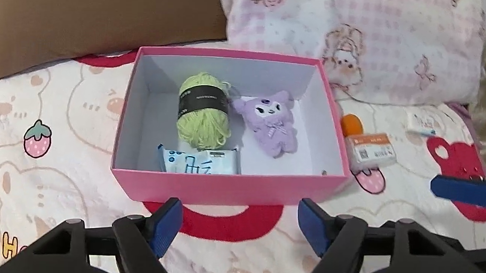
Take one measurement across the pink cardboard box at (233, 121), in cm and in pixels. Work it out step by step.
Actual span: about 23.0 cm
Edge pixels: (229, 205), (237, 51)
Span in the image = sqrt((237 - 229)^2 + (205 - 51)^2) = 154 px
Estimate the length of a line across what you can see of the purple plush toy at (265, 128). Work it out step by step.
Actual span: about 9.8 cm
Edge pixels: (260, 98), (271, 156)
Span in the image = sqrt((271 - 260)^2 + (156 - 98)^2) = 59 px
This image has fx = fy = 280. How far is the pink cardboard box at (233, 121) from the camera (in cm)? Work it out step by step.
Depth = focal length * actual span / span in the image = 280 * 23.0 / 154 = 41.8 cm
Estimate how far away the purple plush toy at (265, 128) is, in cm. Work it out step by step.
Depth = focal length * actual span / span in the image = 280 * 9.8 / 59 = 46.5 cm
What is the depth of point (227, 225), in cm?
38.1
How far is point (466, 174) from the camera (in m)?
0.464
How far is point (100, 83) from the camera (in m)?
0.482
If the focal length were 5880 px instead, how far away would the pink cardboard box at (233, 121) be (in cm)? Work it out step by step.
Depth = focal length * actual span / span in the image = 5880 * 23.0 / 154 = 878.2 cm
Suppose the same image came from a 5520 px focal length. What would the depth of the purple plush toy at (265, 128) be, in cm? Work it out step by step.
Depth = focal length * actual span / span in the image = 5520 * 9.8 / 59 = 916.9 cm
